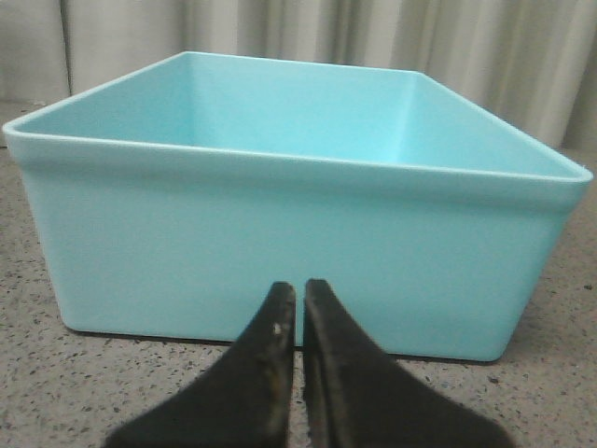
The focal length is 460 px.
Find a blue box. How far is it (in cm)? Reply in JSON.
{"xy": [289, 224], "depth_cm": 19.3}
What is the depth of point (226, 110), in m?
0.475
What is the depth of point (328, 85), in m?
0.464
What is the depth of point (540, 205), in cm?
18.6
